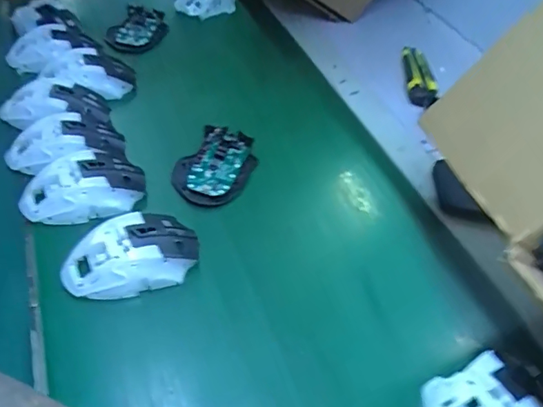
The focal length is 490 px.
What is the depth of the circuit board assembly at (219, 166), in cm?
53.3
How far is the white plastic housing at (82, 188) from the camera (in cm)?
47.3
